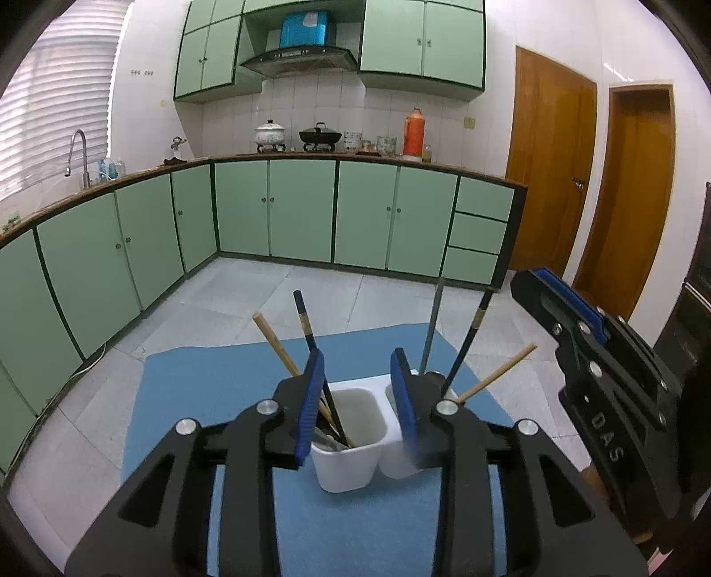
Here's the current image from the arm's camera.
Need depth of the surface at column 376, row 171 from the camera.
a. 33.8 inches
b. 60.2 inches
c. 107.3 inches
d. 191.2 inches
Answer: b.
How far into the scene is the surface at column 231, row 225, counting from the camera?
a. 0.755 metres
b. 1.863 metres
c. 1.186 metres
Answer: b.
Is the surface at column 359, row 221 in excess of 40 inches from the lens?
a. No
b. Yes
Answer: b.
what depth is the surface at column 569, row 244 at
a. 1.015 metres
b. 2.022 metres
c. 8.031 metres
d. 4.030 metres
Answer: b.
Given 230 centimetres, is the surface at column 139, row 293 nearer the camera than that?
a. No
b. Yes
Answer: b.
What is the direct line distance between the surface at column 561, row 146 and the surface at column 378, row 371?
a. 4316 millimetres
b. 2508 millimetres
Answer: b.
